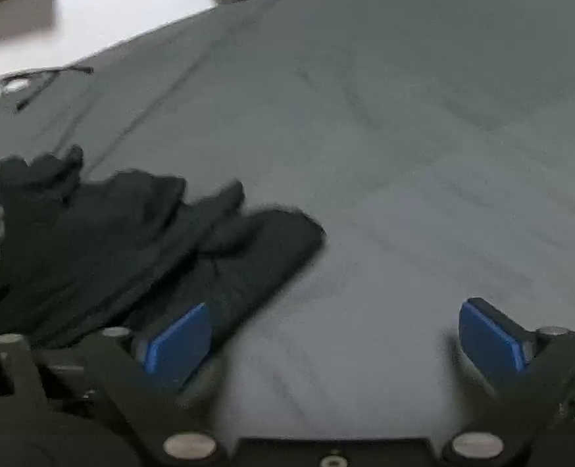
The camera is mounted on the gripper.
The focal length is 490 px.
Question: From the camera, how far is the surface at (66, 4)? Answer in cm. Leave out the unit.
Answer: 63.6

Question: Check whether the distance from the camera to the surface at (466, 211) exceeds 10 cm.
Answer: yes

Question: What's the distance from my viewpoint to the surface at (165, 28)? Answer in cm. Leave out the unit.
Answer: 67.6

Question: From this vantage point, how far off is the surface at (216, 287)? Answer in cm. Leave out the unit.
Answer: 22.6

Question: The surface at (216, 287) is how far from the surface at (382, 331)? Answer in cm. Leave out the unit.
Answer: 7.8

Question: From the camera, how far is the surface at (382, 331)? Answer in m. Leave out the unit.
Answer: 0.203

